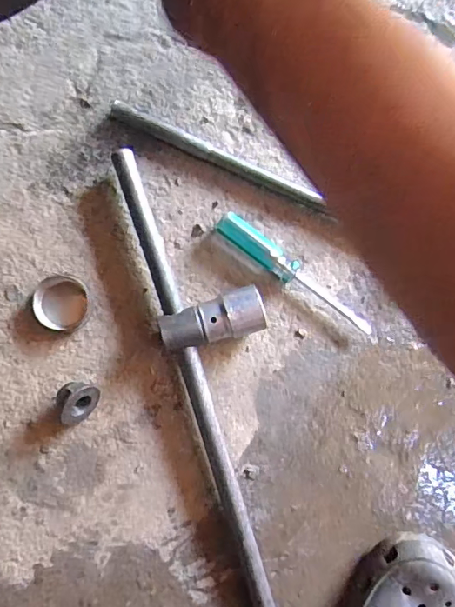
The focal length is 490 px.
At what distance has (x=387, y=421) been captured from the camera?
0.483 m

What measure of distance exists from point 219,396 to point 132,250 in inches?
6.44

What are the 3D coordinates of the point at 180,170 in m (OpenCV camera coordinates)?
(-0.045, -0.129, 0.478)

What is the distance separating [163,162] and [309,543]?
1.306 ft

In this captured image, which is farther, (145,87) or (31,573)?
(145,87)

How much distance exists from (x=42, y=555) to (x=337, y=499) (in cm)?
28.2

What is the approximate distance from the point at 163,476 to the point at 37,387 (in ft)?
0.470

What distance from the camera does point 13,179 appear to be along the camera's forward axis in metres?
0.463

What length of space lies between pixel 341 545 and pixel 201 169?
1.300 ft

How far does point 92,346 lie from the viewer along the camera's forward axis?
1.508 ft

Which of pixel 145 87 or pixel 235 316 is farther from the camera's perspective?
pixel 145 87

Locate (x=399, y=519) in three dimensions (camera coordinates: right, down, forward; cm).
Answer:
(17.4, 21.8, 47.8)

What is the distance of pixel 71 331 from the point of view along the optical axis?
45.7 centimetres

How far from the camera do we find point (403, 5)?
520 mm

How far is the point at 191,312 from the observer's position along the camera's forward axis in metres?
0.438

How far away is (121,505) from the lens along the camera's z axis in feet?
1.475

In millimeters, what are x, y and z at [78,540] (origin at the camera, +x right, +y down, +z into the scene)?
(-136, 217, 443)

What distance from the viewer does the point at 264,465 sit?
0.468 meters

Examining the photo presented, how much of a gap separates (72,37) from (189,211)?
195mm

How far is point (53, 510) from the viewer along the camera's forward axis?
1.448 ft
